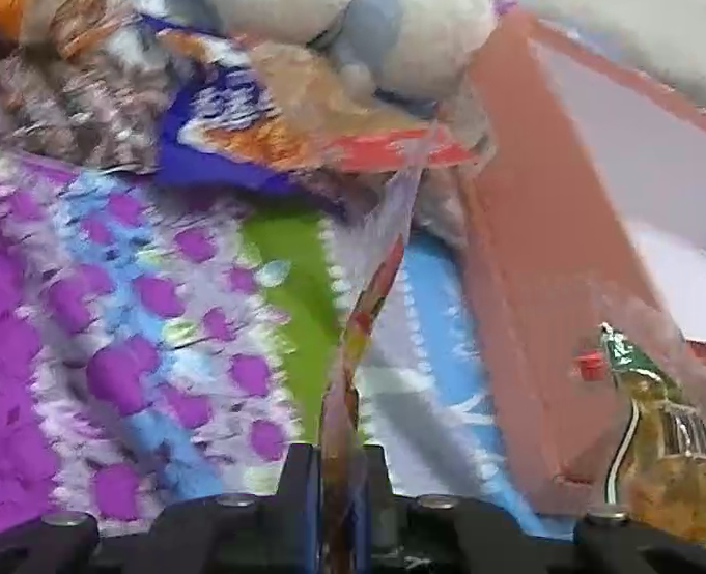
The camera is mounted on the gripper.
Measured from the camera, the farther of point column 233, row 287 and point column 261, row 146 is point column 261, row 146.
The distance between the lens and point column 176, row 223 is 0.396 m.
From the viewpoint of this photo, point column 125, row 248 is 0.364 m away.
